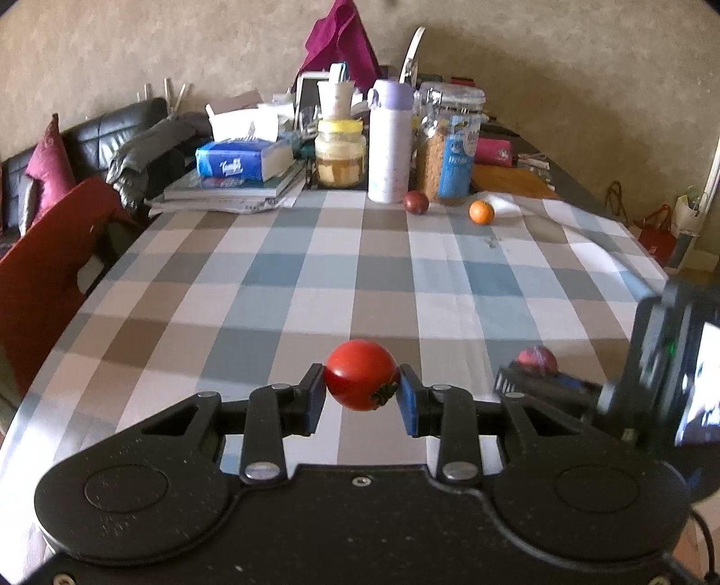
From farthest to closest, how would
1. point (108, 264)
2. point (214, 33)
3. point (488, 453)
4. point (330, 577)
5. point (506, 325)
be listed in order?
point (214, 33) → point (108, 264) → point (506, 325) → point (488, 453) → point (330, 577)

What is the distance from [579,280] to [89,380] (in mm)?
585

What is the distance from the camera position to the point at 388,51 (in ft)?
4.018

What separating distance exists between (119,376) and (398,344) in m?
0.273

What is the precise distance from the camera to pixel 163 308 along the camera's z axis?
32.6 centimetres

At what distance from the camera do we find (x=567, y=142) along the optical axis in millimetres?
1387

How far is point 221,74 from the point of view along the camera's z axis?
129.8 cm

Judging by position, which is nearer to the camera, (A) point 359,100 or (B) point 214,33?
(A) point 359,100

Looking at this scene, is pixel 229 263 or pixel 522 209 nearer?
pixel 229 263

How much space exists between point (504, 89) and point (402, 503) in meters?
1.719

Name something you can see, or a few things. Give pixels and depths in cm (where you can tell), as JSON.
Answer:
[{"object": "orange mandarin", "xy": [482, 212], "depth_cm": 46.2}, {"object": "checked tablecloth", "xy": [360, 279], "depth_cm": 37.0}, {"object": "dark red plum", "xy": [415, 201], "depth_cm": 47.0}, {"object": "red tomato", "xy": [360, 380], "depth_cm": 13.0}, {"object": "red chair", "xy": [50, 252]}]

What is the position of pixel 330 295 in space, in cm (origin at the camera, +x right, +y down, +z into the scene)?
(-3.3, 0.2, 34.9)

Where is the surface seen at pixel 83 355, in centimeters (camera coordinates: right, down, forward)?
(-30.3, 6.8, 26.5)

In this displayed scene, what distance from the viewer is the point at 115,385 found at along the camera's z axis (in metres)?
0.244

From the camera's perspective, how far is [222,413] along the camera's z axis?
0.090 meters

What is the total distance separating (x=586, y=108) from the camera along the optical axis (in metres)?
1.251

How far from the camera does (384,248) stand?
1.372ft

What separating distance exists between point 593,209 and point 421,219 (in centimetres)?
41.0
